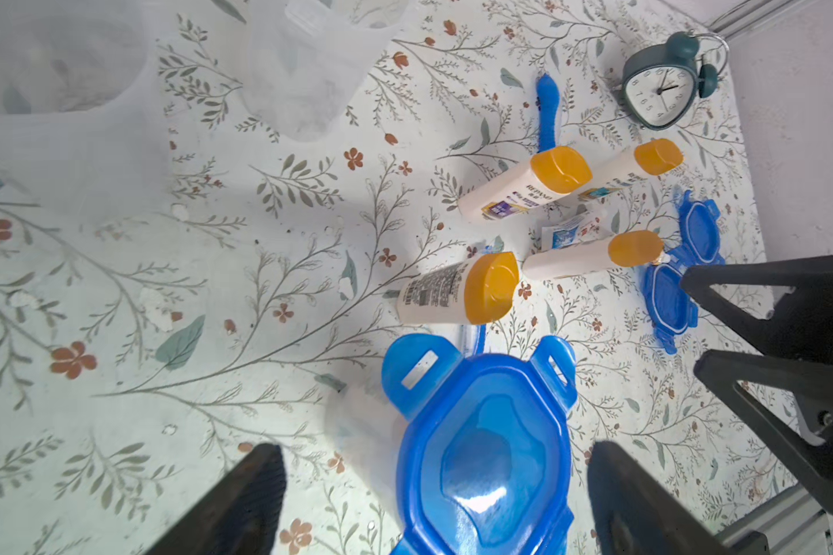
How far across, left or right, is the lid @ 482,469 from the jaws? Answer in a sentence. Centering the tool tip on the lid @ 482,469 calls for a sideways translation of 1.4 centimeters to the right.
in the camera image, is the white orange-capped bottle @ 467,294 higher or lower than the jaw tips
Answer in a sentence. The white orange-capped bottle @ 467,294 is higher in the camera image.
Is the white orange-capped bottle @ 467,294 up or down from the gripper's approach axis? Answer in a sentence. In gripper coordinates, pointing straight at the white orange-capped bottle @ 467,294 requires the gripper to move down.
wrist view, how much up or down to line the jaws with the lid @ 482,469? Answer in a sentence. The end-effector-frame vertical offset from the gripper line to the lid @ 482,469 comes out to 5.6 centimeters down.
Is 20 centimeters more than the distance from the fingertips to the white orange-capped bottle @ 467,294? Yes
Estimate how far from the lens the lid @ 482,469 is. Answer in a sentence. In camera coordinates, the lid @ 482,469 has a depth of 15.3 centimeters.
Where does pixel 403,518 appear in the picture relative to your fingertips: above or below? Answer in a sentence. In the picture, pixel 403,518 is below the fingertips.
